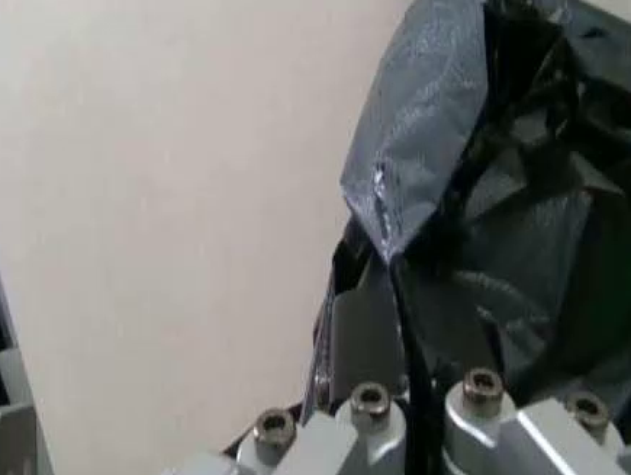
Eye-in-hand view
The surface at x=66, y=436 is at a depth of 0.58m.
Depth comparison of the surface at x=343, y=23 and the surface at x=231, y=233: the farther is the surface at x=231, y=233.
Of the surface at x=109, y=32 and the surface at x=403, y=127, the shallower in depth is the surface at x=403, y=127.
